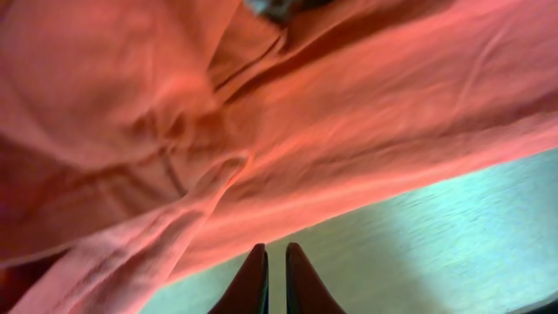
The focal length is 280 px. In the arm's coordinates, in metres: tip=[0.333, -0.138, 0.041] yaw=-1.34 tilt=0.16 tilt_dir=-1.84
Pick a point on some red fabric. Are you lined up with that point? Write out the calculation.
Red fabric: pixel (207, 127)
Spot straight below the gripper: (266, 192)
Error right in the image ≈ -0.021 m
Error up in the image ≈ 0.033 m
Image right, in the arm's axes = (cos(yaw), sin(yaw)) = (cos(-1.34), sin(-1.34)) = (0.229, -0.973)
Image up, in the arm's axes = (-sin(yaw), cos(yaw)) = (0.973, 0.229)
Move = error right · image right + error up · image up = -0.021 · (0.229, -0.973) + 0.033 · (0.973, 0.229) = (0.027, 0.028) m
Goal = tip + move = (0.333, -0.138) + (0.027, 0.028) = (0.360, -0.110) m
Distance to move = √(0.027² + 0.028²) = 0.039 m
Lined up (within 0.02 m)? 0.039 ≥ 0.02, so no
